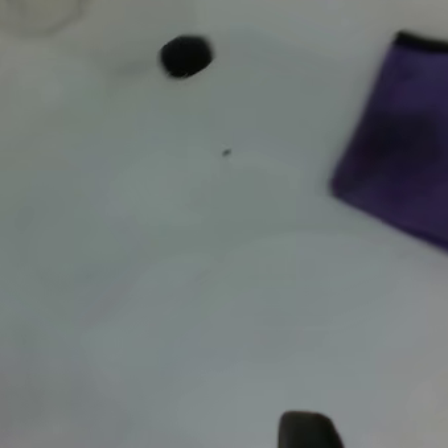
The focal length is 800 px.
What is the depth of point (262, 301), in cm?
48.1
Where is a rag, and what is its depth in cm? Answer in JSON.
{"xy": [435, 163], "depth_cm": 48.3}
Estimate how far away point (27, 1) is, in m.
0.533
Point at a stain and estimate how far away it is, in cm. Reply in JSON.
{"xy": [185, 56], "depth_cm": 54.7}
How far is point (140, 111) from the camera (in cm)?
53.8
